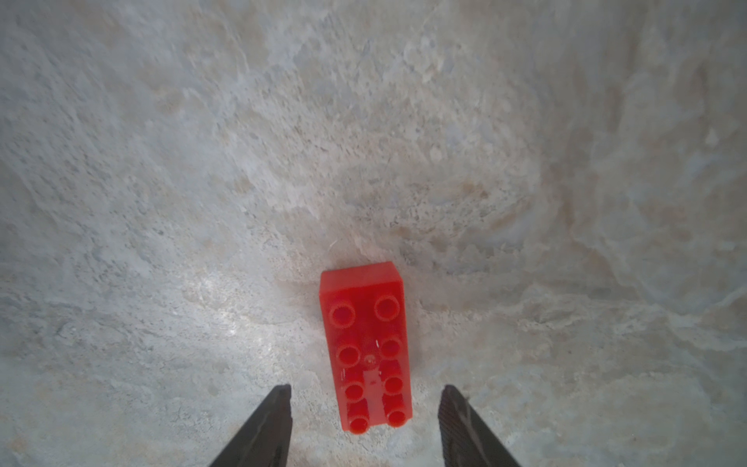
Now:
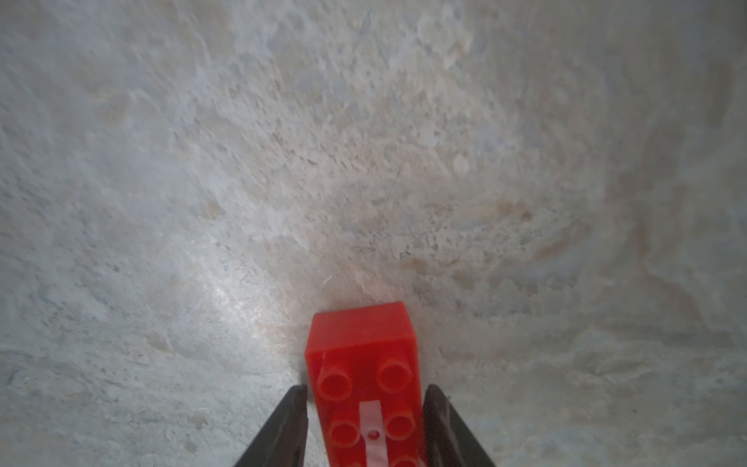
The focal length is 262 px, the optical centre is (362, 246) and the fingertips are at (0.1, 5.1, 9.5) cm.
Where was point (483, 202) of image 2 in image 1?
[452, 183]
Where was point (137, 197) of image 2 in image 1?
[183, 173]
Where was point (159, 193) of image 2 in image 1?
[201, 171]
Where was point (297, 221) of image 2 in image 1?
[311, 195]
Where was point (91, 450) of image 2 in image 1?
[125, 394]
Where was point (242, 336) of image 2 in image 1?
[262, 290]
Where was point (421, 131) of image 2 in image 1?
[406, 128]
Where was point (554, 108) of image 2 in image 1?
[502, 114]
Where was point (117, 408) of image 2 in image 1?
[151, 355]
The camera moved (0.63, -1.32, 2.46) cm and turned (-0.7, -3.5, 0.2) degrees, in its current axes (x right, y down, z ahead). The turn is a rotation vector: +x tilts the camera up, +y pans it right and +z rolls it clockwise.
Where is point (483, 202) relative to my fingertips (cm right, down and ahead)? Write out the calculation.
Same point in image 1: (452, 183)
Lens distortion: small, but non-square pixels can throw off triangulation
Estimated depth ≈ 8.4 cm
Right of the camera = (x - centre x) · depth / focal length = (483 - 362) · 8.4 / 262 = 3.9 cm
Down from the camera = (y - centre y) · depth / focal length = (202 - 246) · 8.4 / 262 = -1.4 cm
Offset = (right, down, depth) - fingertips = (3.9, -1.4, 8.4) - (0.1, 5.1, 9.5) = (3.8, -6.5, -1.1) cm
Is that point where the fingertips would close? no
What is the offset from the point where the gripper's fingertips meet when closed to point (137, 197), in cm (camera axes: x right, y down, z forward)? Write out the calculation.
Same point in image 1: (183, 173)
Lens distortion: small
Corrected for the turn = (183, 173) rotated by (0.7, 3.5, -0.2) degrees = (205, 173)
Shift in x = 205 - 137 = 68 px
Pixels from centre = 205 - 362 = -157 px
Depth = (focal length · move right - pixels from centre · move ahead) / shift = (262 · 0.63 - (-157) · 2.46) / 68 = (165.06 - (-386.22)) / 68 = 551.28 / 68 = 8.1 cm
Right of the camera = (x - centre x) · depth / focal length = (137 - 362) · 8.1 / 262 = -7.0 cm
Down from the camera = (y - centre y) · depth / focal length = (197 - 246) · 8.1 / 262 = -1.5 cm
Offset = (right, down, depth) - fingertips = (-7.0, -1.5, 8.1) - (0.1, 5.1, 9.5) = (-7.1, -6.6, -1.4) cm
Is that point where the fingertips would close? no
